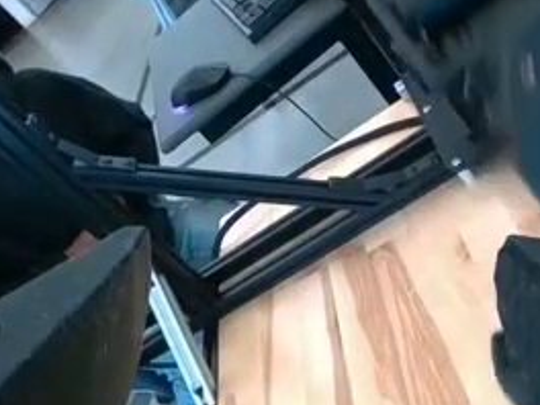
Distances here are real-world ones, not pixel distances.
Prompt: Judging from the image, how far is pixel column 430, row 178 from pixel column 162, row 86?
Response: 67.4 centimeters

Prompt: Check which of pixel column 162, row 86 and pixel column 297, row 285 is farther from the camera.
Response: pixel column 162, row 86

Prompt: How far is it from pixel column 15, row 234 over to pixel column 383, row 162?
Response: 68.8 centimeters

Prompt: what is distance between pixel column 95, row 320 and pixel column 336, row 172
Response: 69.5 centimeters

Prompt: In this picture, how far from the camera is pixel column 336, row 172?
Response: 76.8 centimeters

Prompt: Pick the farther one: pixel column 15, row 234 or pixel column 95, row 320.
Response: pixel column 15, row 234

Prompt: If I'm looking through this camera, how far away is pixel column 383, row 162?
Response: 69.7 centimeters

